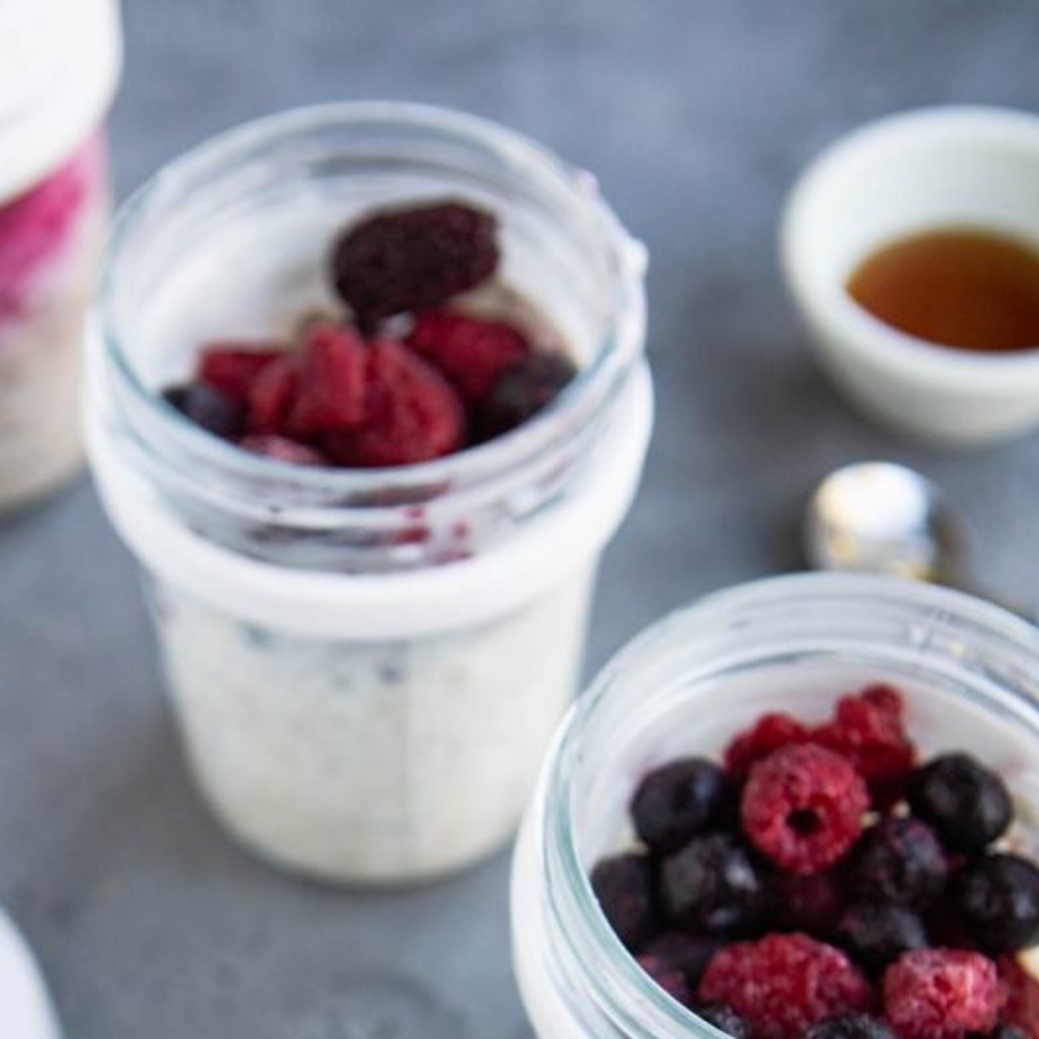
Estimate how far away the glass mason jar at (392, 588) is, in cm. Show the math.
Opposite edges: (367, 103), (367, 882)
Real span ≈ 12.6 cm
Span in pixels = 882 - 103 = 779 px
Focal length ≈ 4020 px
Distance from the camera = focal length · real span / span in pixels = 4020 · 12.6 / 779 = 65.0 cm
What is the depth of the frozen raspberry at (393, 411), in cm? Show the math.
Opposite edges: (388, 337), (388, 469)
Real span ≈ 2.1 cm
Span in pixels = 469 - 337 = 132 px
Distance from the camera = focal length · real span / span in pixels = 4020 · 2.1 / 132 = 64.0 cm
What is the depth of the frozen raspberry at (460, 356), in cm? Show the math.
Opposite edges: (417, 317), (492, 389)
Real span ≈ 1.7 cm
Span in pixels = √((492 - 417)² + (389 - 317)²) = 104 px
Distance from the camera = focal length · real span / span in pixels = 4020 · 1.7 / 104 = 65.7 cm
